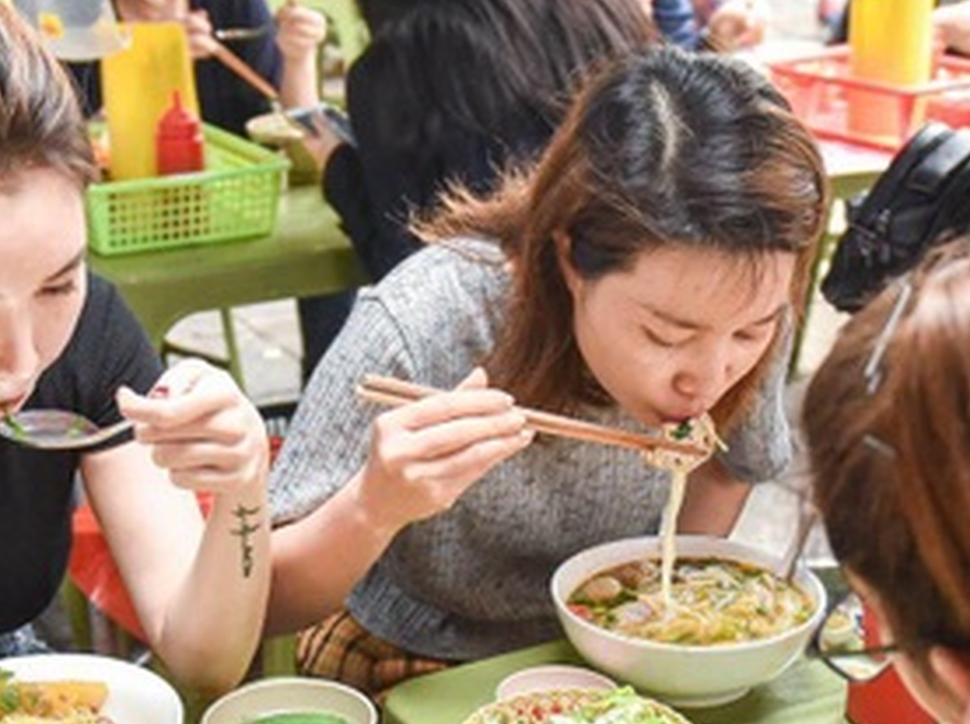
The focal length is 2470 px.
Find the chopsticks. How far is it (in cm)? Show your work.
Location: (534, 417)
Endpoints: (362, 382), (691, 452)
Size in the image = sqrt((691 - 362)^2 + (452 - 382)^2) = 336 px
True size: about 23.0 cm
Distance from the camera = focal length * true size / size in the image = 2470 * 23.0 / 336 = 169.1 cm
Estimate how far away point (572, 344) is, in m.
1.837
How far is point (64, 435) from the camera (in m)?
1.776
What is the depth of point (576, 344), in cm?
183.4
